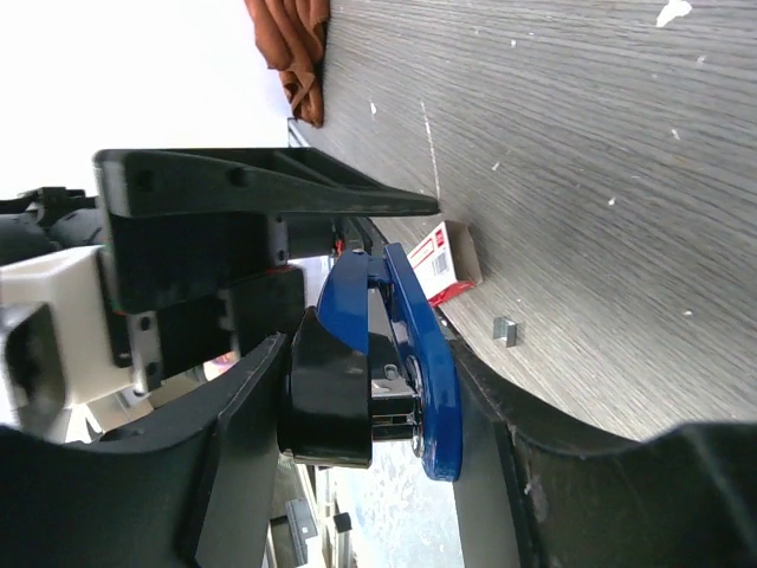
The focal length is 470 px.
Q1. Is 0.08 m more than the distance from the fingertips to the red-and-white cardboard box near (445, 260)? Reply YES or NO.
A1. NO.

